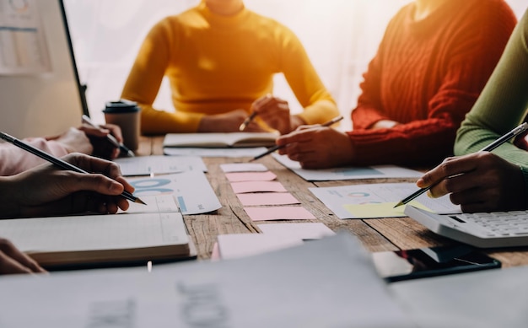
Input: depth from camera for the pink sticky note at (278, 213)
Report lengths in metres. Answer in a sentence.
Output: The estimated depth of the pink sticky note at (278, 213) from the camera is 1.061m.
Input: How long is the pink sticky note at (278, 213) from one end to the other (metres)? Answer in a sentence.
Output: Physically, the pink sticky note at (278, 213) is about 0.096m in length.
Input: I want to know how far the white paper document at (348, 172) is from the black smartphone at (431, 261). Report lengths in metres. Answer in a sentence.
Output: Measured point to point, the white paper document at (348, 172) and the black smartphone at (431, 261) are 0.470m apart.
Input: how long is the black smartphone at (431, 261) actually, not in the image
Report lengths in metres. Answer in a sentence.
Output: In real life, the black smartphone at (431, 261) is about 0.143m long.
